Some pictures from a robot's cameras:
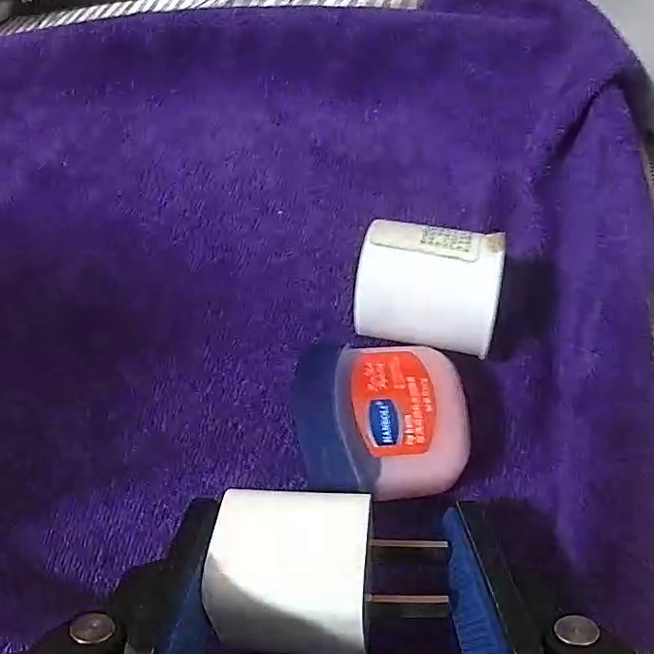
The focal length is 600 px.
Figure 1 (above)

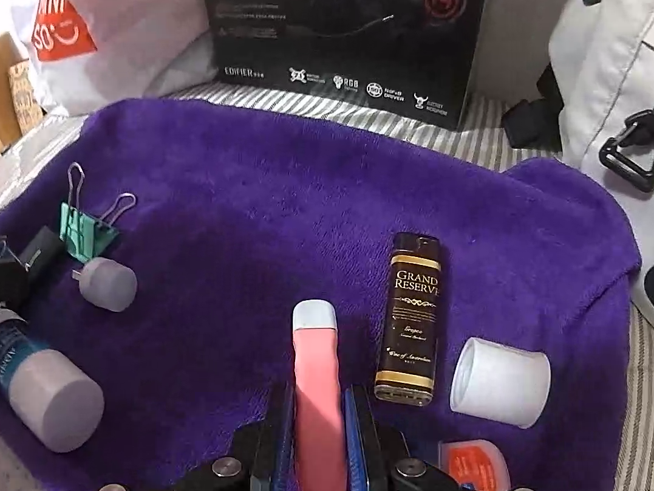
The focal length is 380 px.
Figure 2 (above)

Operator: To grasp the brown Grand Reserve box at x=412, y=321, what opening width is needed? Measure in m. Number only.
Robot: 0.023
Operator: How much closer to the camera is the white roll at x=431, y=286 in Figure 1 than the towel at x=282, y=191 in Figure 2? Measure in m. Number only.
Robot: 0.072
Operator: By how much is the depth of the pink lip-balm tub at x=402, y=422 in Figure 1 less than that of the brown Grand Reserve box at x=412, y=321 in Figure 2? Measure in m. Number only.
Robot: 0.028
